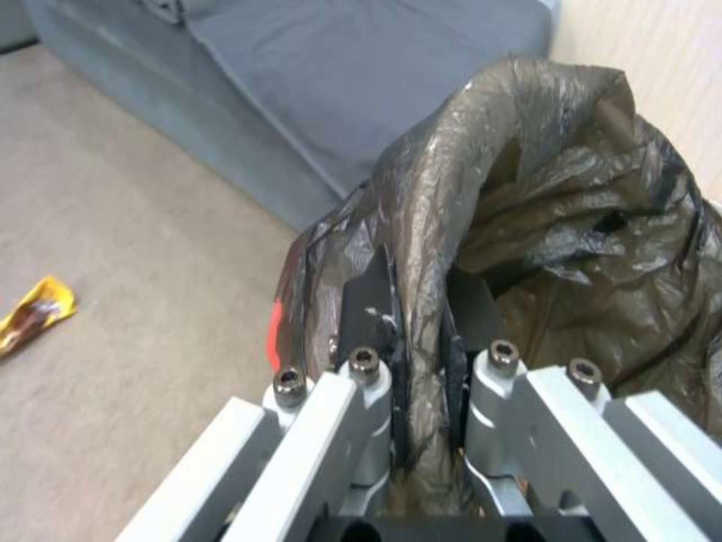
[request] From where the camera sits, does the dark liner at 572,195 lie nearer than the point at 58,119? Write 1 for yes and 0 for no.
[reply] 1
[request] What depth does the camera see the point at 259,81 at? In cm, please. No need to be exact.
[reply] about 60 centimetres
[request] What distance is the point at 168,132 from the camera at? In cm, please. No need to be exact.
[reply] about 98 centimetres
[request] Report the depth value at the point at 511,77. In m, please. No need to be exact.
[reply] about 0.15 metres
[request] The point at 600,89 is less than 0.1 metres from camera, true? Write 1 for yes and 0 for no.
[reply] 0
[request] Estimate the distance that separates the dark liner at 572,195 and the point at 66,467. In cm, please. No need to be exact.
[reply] about 67 centimetres
